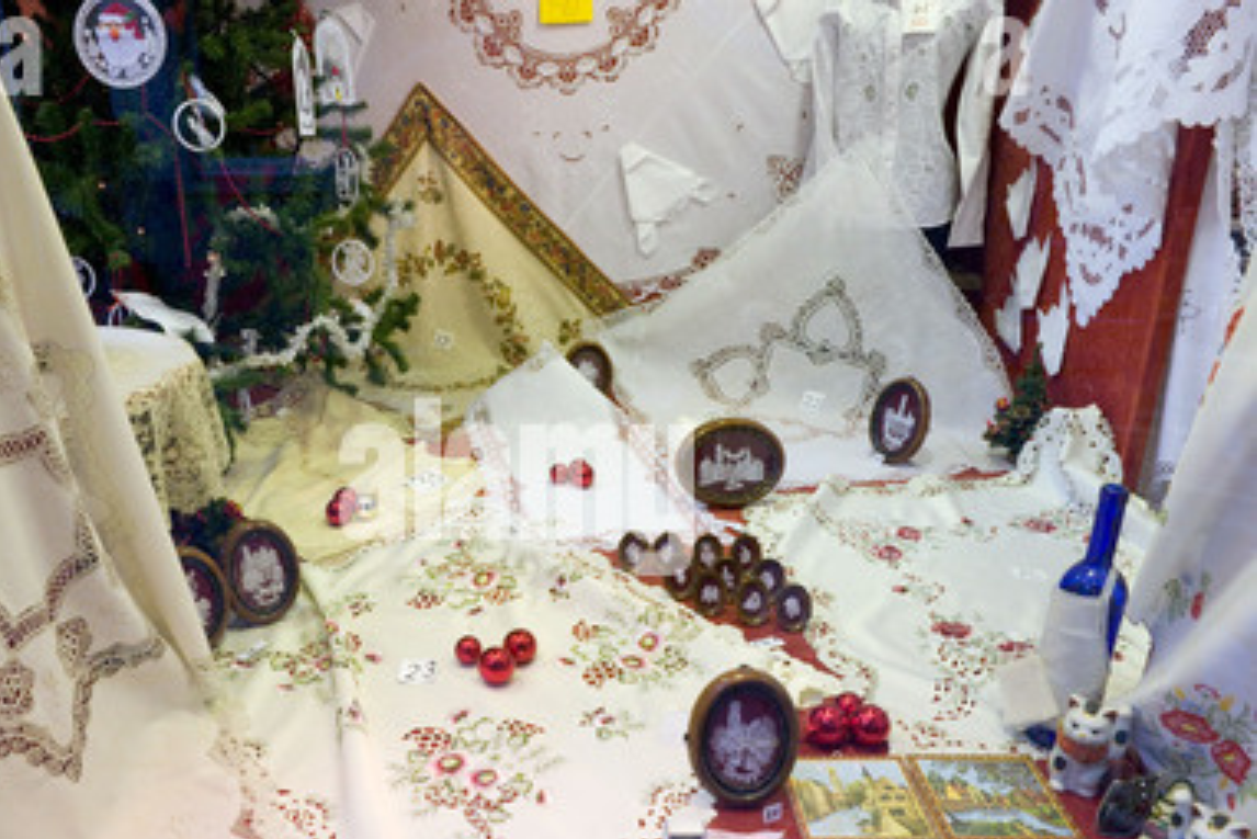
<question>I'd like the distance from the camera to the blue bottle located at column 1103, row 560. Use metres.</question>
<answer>1.75 m</answer>
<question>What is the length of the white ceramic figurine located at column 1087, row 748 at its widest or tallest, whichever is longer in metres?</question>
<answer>0.11 m</answer>
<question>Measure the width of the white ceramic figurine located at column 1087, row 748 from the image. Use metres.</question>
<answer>0.07 m</answer>
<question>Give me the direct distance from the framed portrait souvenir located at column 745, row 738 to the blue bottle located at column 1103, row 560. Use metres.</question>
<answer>0.48 m</answer>
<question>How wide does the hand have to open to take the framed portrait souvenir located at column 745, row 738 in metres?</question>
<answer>0.12 m</answer>
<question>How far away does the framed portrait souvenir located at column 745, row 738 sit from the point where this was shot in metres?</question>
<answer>1.68 m</answer>
